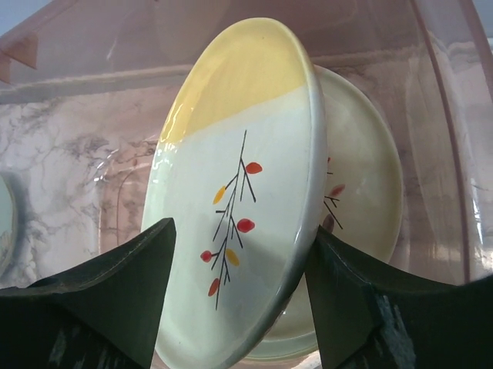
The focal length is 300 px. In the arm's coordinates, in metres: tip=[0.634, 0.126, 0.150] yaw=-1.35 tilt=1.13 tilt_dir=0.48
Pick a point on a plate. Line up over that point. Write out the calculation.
Plate: pixel (239, 177)
Going straight down, the gripper lands at: (240, 226)
Error right in the picture ≈ -0.005 m
Error up in the picture ≈ 0.028 m
Picture right, in the arm's axes = (cos(yaw), sin(yaw)) = (cos(-1.35), sin(-1.35)) = (0.219, -0.976)
Picture up, in the arm's axes = (-sin(yaw), cos(yaw)) = (0.976, 0.219)
Move = error right × picture right + error up × picture up = -0.005 × (0.219, -0.976) + 0.028 × (0.976, 0.219) = (0.026, 0.011) m
New position = tip + move = (0.634, 0.126) + (0.026, 0.011) = (0.660, 0.137) m
Length of the move = √(0.026² + 0.011²) = 0.028 m
Already lined up (within 0.02 m)? 0.028 ≥ 0.02, so no
